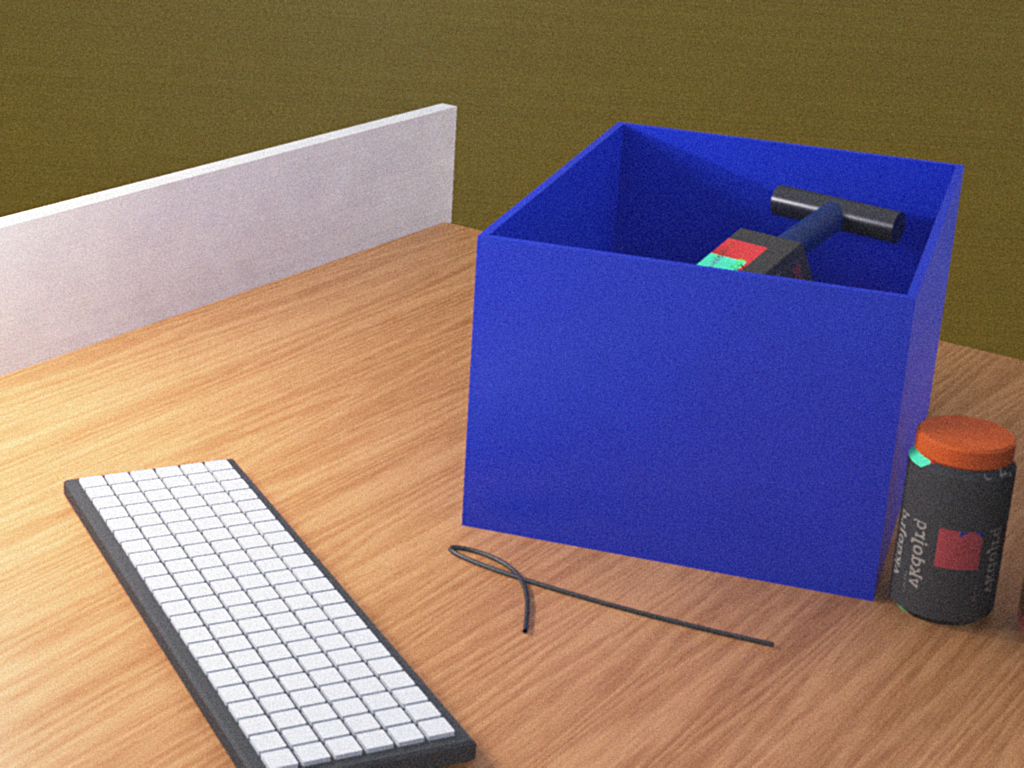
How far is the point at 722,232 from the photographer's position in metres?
1.67

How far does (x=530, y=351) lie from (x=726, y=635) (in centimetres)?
24.1

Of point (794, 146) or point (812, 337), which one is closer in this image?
point (812, 337)

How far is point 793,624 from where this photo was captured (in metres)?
1.27

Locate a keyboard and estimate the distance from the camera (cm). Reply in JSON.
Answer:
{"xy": [261, 625], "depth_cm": 119.2}

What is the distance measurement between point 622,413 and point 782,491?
0.12m

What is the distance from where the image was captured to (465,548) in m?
1.35

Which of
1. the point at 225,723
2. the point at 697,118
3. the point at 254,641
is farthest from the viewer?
the point at 697,118

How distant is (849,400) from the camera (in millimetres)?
1270

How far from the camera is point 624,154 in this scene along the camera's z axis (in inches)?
65.83

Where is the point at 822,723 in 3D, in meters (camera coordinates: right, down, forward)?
(0.189, 0.206, 1.153)

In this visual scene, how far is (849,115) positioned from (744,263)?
2.39 meters

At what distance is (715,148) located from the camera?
164.6 centimetres

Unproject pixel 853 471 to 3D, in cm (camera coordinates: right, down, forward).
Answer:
(23.1, 5.9, 128.5)

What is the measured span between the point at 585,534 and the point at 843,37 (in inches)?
99.20

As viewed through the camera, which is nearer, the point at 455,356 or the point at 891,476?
the point at 891,476

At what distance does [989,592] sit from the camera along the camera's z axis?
1.28 meters

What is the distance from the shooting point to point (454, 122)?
210.6 centimetres
